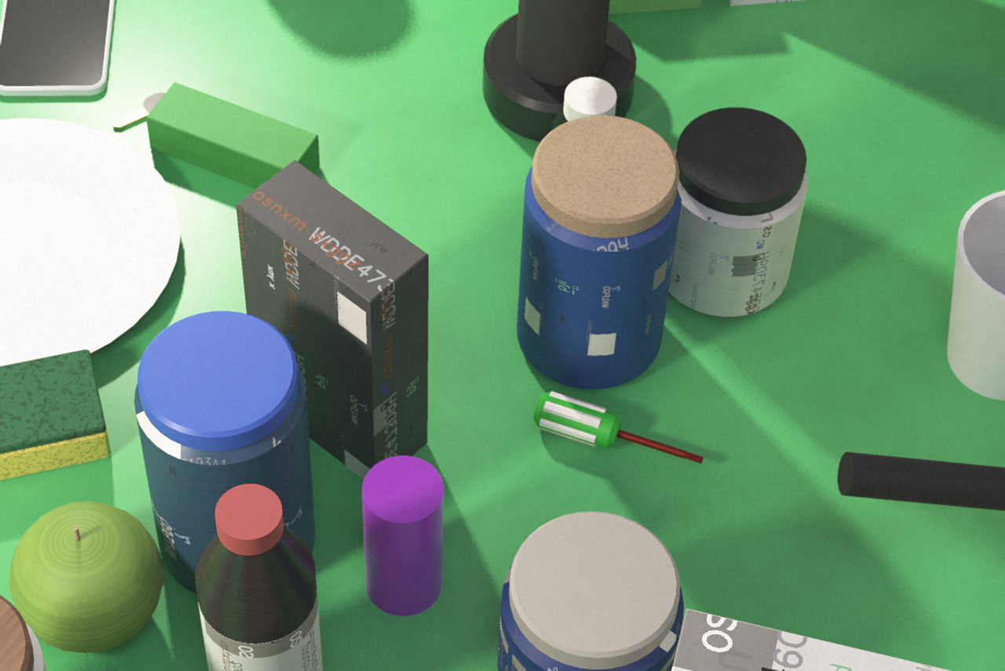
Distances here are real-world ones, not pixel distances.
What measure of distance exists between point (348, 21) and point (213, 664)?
1.695ft

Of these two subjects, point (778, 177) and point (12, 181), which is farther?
point (12, 181)

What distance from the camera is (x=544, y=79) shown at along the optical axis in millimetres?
1328

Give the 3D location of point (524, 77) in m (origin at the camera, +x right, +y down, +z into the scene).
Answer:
(0.014, -0.159, 1.332)

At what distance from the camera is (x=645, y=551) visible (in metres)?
1.051

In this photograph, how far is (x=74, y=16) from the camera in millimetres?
1391

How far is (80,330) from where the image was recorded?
4.034 feet

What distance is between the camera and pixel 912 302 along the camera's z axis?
1.277 meters

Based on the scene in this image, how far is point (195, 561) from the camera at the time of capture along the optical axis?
110.4 cm

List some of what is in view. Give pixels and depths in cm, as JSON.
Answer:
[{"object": "jar", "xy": [590, 599], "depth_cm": 103.4}, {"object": "block", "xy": [227, 137], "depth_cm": 130.2}]

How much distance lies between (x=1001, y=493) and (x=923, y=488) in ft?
0.133

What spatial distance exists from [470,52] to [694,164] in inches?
9.85

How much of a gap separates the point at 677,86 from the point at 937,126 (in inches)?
6.54

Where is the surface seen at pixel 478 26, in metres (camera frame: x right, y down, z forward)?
(-0.016, -0.202, 1.409)

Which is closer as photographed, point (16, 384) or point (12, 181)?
point (16, 384)

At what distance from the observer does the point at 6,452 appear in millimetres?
1159

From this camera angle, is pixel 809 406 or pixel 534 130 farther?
pixel 534 130

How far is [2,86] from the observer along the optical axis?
1351 mm
